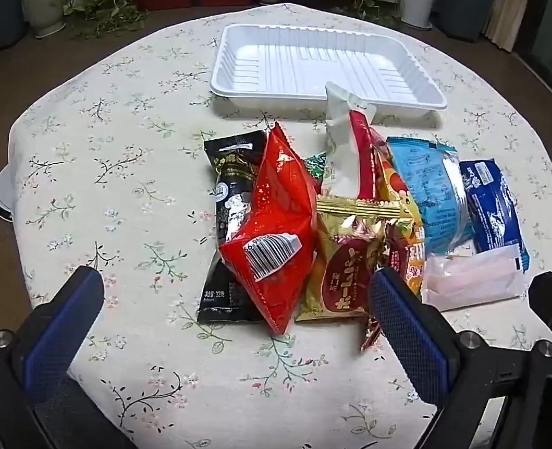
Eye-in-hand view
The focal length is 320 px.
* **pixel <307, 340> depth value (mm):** 225
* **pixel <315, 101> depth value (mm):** 339
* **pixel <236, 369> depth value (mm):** 208
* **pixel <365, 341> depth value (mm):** 217
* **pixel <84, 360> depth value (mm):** 191
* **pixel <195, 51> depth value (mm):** 453
